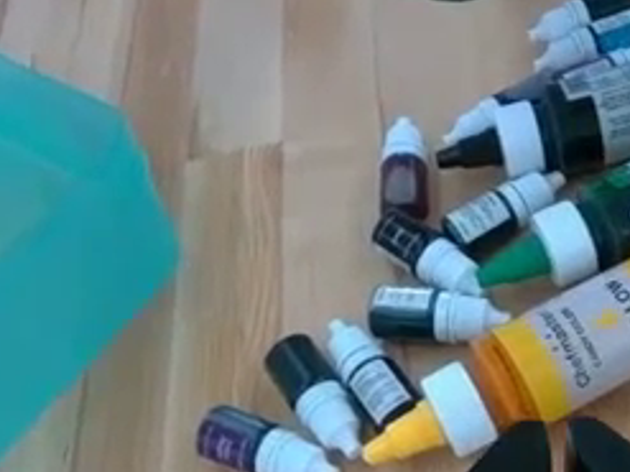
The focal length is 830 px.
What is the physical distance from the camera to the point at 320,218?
0.340m

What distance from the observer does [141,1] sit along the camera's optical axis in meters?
0.468

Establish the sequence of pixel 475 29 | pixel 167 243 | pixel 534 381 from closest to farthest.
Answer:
pixel 534 381 → pixel 167 243 → pixel 475 29

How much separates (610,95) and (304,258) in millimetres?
131

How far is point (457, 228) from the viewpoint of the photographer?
0.964 ft

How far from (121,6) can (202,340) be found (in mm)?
224

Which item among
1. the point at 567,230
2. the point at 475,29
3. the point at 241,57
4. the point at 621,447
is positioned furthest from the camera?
the point at 241,57

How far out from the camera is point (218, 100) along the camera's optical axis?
40.3 centimetres

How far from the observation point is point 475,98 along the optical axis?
355 millimetres

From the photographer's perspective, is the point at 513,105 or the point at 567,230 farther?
the point at 513,105

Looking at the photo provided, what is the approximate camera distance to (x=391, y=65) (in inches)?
15.08

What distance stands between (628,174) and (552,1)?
0.144m

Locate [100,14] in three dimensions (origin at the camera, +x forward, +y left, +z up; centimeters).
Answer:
(47.2, 10.7, 11.4)

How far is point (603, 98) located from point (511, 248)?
6.7 cm

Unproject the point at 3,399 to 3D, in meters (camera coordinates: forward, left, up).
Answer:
(0.308, 0.105, -0.057)

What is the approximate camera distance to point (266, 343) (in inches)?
12.26

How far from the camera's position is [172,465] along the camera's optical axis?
0.964 ft

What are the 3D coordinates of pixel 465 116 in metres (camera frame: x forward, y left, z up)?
(0.330, -0.061, 0.048)

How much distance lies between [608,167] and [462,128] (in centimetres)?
5.9

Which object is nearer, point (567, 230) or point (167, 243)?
point (567, 230)

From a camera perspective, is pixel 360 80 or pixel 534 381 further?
pixel 360 80

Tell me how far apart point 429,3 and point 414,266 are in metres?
0.162

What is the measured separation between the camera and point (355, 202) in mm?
340
